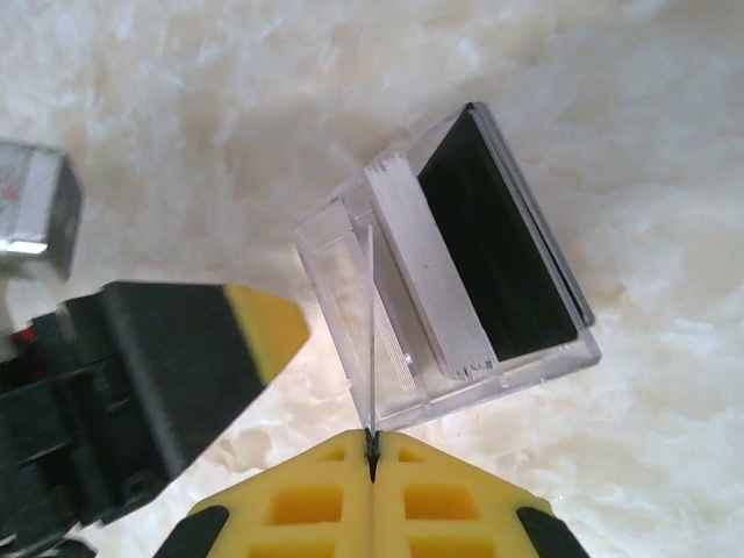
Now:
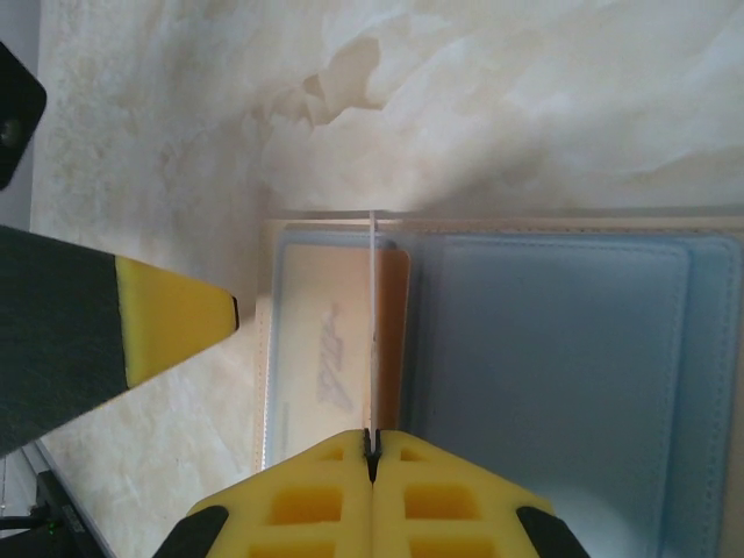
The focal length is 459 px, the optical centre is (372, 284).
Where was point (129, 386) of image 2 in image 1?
moved
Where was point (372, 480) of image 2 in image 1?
on the gripper
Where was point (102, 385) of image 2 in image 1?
moved
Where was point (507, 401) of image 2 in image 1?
out of view
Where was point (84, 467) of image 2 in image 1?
out of view
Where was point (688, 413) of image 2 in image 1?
out of view
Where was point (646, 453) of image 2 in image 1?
out of view
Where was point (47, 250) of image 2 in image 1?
moved
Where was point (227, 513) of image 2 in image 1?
on the gripper
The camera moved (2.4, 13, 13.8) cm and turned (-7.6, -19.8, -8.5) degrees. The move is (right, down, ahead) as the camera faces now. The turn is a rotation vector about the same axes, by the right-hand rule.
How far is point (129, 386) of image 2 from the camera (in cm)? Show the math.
Match in image 1: it moved, so can't triangulate
Estimated depth ≈ 12.0 cm
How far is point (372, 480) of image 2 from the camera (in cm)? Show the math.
Match in image 1: it moves with the camera, so can't triangulate
Estimated depth ≈ 7.2 cm
